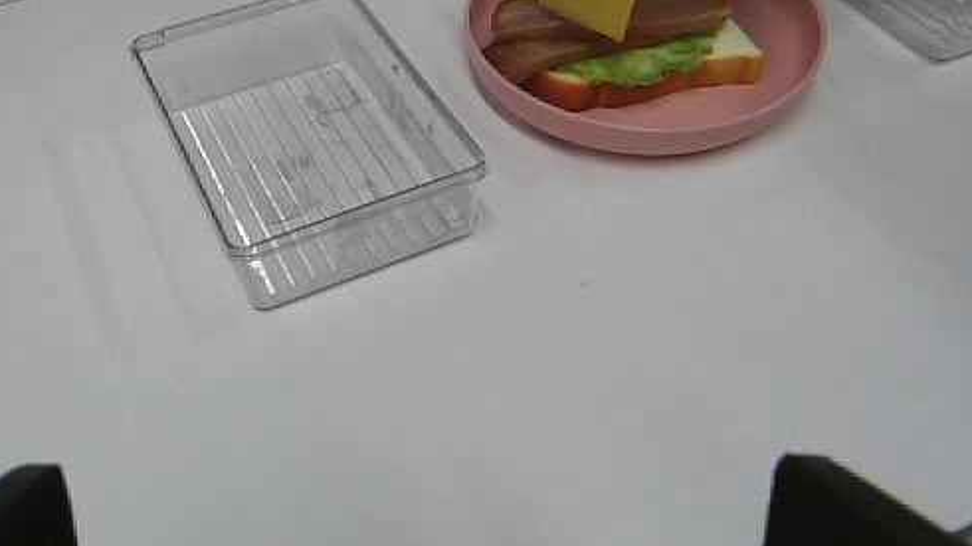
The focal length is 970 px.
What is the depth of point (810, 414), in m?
0.425
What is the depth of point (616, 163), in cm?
53.9
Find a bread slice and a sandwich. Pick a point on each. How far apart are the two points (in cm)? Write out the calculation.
Bread slice: at (735, 62), depth ≈ 56.2 cm
Sandwich: at (683, 42), depth ≈ 56.7 cm
Offset in the image plane ≈ 3.1 cm
Depth offset = 56.7 − 56.2 = 0.5 cm
Straight-line distance = √(offset in the image plane² + depth offset²) = √(3.1² + 0.5²) = 3.1 cm
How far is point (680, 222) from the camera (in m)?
0.507
